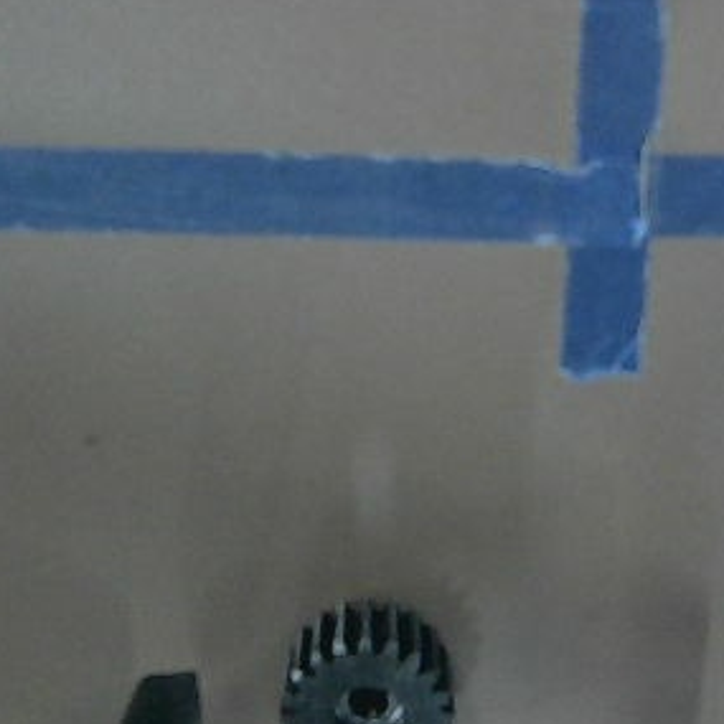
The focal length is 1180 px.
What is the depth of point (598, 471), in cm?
14.9
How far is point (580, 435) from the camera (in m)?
0.148
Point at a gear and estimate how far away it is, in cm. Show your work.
Location: (367, 710)
Endpoints: (285, 697), (450, 697)
Apparent span = 450 - 285 = 165 px
Actual span ≈ 2.0 cm
Depth = focal length * actual span / apparent span = 1180 * 2.0 / 165 = 14.3 cm
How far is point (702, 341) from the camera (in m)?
0.145
